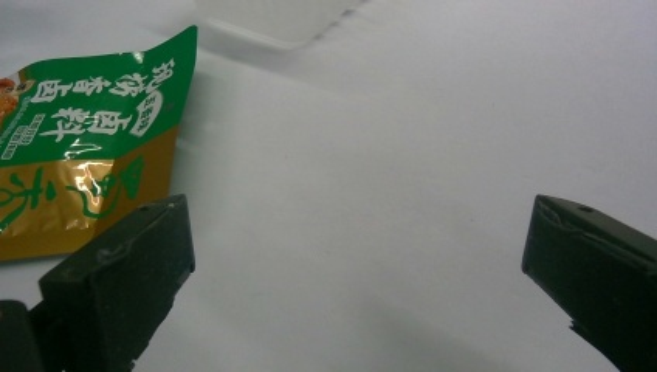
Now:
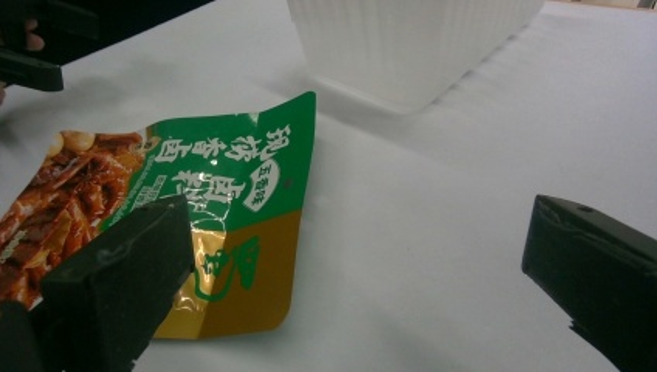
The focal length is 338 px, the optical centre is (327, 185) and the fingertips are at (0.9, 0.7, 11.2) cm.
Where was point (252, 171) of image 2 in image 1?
[138, 104]
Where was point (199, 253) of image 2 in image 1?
[85, 180]
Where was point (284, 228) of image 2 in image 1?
[163, 144]
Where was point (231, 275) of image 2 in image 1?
[118, 192]
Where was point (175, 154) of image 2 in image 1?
[54, 93]
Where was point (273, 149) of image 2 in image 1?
[158, 82]
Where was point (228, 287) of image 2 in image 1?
[115, 203]
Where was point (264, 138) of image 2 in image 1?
[150, 74]
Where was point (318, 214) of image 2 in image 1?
[206, 139]
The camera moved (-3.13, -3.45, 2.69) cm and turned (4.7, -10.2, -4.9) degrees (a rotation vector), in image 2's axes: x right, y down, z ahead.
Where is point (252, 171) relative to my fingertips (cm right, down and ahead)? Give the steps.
In image 1: (138, 104)
Lens distortion: small
Corrected for the turn = (138, 104) rotated by (-4.7, 10.2, 4.9) degrees = (218, 126)
Parallax in y = 126 − 171 = -45 px
Pixels from centre = 126 − 185 = -59 px
Depth = (focal length × move down − pixels from centre × move ahead) ÷ parallax = (338 × (-3.45) − (-59) × 2.69) ÷ (-45) = (-1166.1 − (-158.71)) ÷ (-45) = -1007.39 ÷ (-45) = 22.4 cm
Right of the camera = (x − centre x) × depth ÷ focal length = (252 − 327) × 22.4 ÷ 338 = -5.0 cm
Down from the camera = (y − centre y) × depth ÷ focal length = (171 − 185) × 22.4 ÷ 338 = -0.9 cm
Offset = (right, down, depth) − fingertips = (-5.0, -0.9, 22.4) − (0.9, 0.7, 11.2) = (-5.9, -1.6, 11.2) cm
If I closed now, would that point be between the fingertips? no
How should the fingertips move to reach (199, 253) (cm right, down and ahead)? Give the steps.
In image 1: (85, 180)
Lens distortion: small
Corrected for the turn = (85, 180) rotated by (-4.7, 10.2, 4.9) degrees = (167, 191)
Parallax in y = 191 − 253 = -62 px
Pixels from centre = 191 − 185 = 6 px
Depth = (focal length × move down − pixels from centre × move ahead) ÷ parallax = (338 × (-3.45) − 6 × 2.69) ÷ (-62) = (-1166.1 − 16.14) ÷ (-62) = -1182.24 ÷ (-62) = 19.1 cm
Right of the camera = (x − centre x) × depth ÷ focal length = (199 − 327) × 19.1 ÷ 338 = -7.2 cm
Down from the camera = (y − centre y) × depth ÷ focal length = (253 − 185) × 19.1 ÷ 338 = 3.8 cm
Offset = (right, down, depth) − fingertips = (-7.2, 3.8, 19.1) − (0.9, 0.7, 11.2) = (-8.1, 3.1, 7.9) cm
If I closed now, would that point be between the fingertips? no
